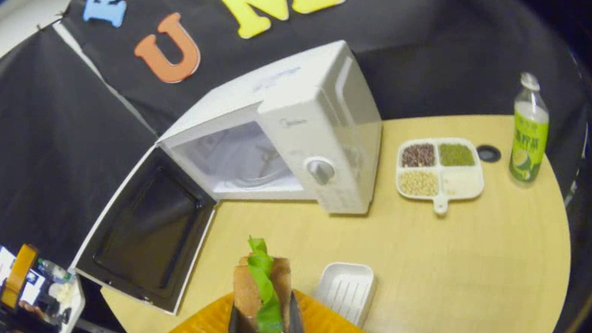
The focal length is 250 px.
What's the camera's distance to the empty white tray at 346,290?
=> ~0.259 meters
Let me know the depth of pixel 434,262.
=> ~0.256 meters
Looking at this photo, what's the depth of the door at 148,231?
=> ~0.393 meters
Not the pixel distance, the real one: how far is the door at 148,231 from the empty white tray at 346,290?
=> ~0.388 meters
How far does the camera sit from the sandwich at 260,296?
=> ~0.104 meters
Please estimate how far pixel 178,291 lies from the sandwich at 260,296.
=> ~0.410 meters
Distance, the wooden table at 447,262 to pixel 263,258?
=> ~0.268 meters
